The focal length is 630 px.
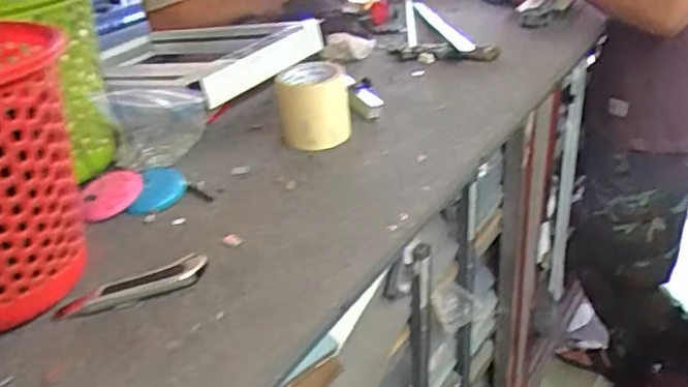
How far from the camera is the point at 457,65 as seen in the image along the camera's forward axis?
104.0cm

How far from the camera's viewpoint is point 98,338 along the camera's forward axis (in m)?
0.577

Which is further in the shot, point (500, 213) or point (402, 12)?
point (402, 12)

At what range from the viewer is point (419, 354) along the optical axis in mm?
929

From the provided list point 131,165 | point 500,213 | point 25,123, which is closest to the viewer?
point 25,123

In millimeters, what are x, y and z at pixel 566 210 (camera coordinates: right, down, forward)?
(509, 39, 1439)

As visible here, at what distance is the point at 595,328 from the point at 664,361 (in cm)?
30.9

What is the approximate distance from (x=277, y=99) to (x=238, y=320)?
0.400m

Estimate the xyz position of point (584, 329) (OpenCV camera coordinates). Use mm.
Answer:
(709, 401, 1856)

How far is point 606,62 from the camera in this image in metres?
1.277

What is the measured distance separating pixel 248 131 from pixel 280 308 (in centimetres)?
40.4

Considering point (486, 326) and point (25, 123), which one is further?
point (486, 326)

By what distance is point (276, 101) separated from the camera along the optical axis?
0.906 m

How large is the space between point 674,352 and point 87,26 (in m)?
1.510

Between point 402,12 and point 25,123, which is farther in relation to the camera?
point 402,12

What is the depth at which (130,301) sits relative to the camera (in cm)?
61.6

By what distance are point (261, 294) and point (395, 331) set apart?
12.10 inches

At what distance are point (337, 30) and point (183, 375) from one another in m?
0.779

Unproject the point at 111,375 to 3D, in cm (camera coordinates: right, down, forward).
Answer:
(-19.8, 15.4, 53.5)

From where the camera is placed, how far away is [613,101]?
1.195 m

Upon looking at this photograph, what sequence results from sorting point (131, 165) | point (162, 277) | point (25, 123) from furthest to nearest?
point (131, 165)
point (162, 277)
point (25, 123)

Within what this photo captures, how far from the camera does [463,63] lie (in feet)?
3.436

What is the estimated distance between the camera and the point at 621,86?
1184mm
